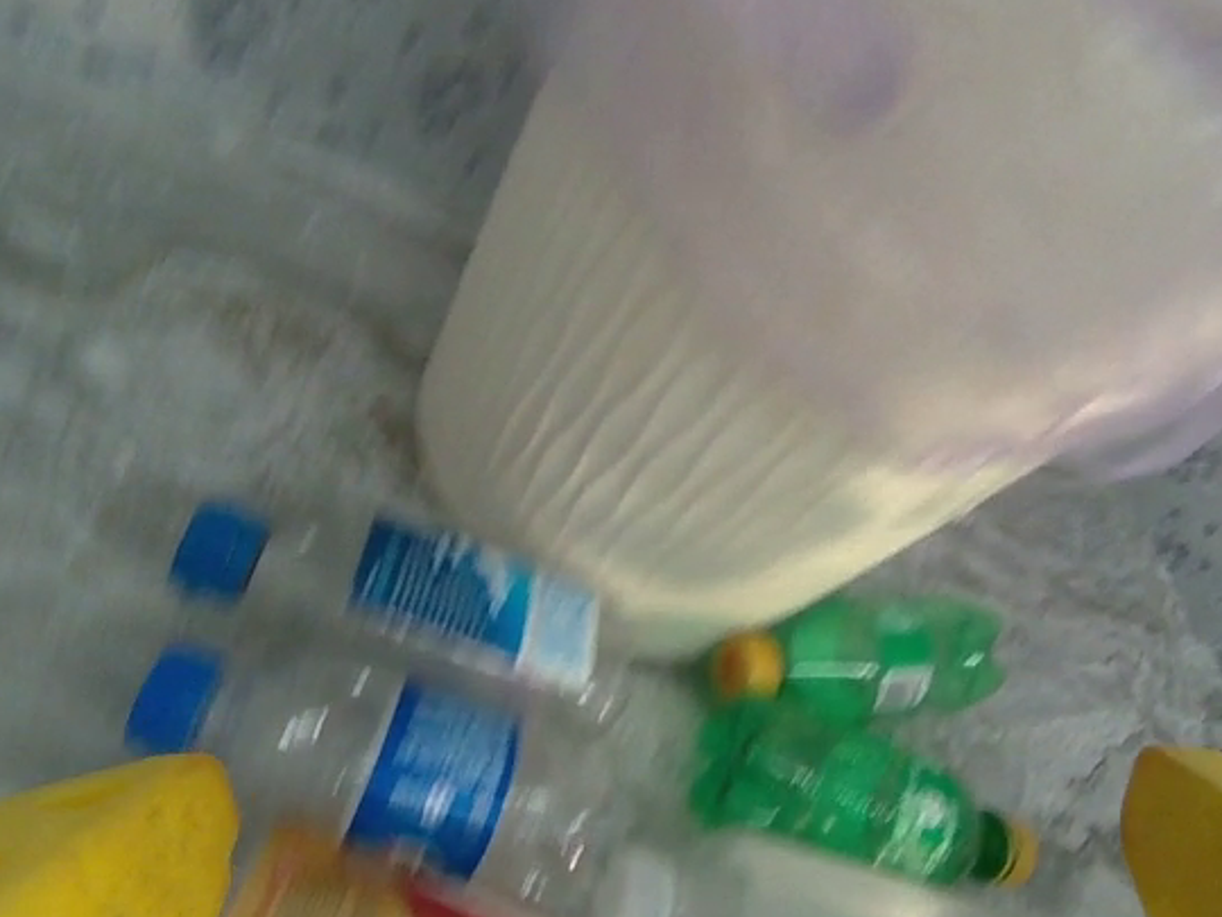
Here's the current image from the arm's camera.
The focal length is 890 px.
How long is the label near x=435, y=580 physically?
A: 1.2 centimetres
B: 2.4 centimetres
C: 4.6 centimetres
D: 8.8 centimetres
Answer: D: 8.8 centimetres
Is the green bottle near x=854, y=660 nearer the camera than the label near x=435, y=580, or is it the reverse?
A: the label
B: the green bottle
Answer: A: the label
